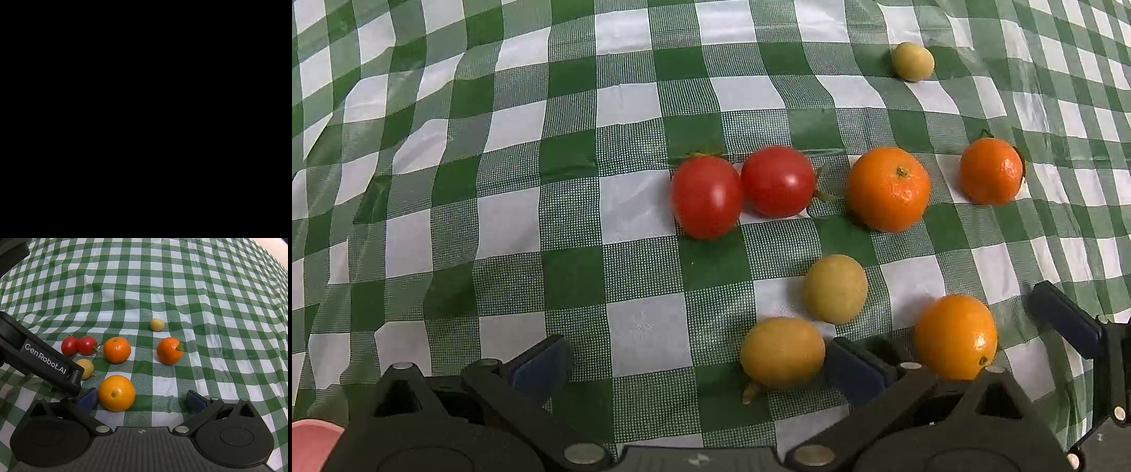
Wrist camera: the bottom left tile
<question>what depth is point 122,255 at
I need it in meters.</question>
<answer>It's roughly 0.307 meters from the lens.</answer>
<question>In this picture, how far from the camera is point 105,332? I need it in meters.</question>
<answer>I'd estimate 0.245 meters.</answer>
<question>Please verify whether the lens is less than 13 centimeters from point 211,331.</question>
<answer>no</answer>
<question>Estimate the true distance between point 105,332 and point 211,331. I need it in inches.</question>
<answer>My estimate is 8.4 inches.</answer>
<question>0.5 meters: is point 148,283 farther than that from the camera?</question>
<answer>no</answer>
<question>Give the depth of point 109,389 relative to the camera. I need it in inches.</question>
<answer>I'd say 4.7 inches.</answer>
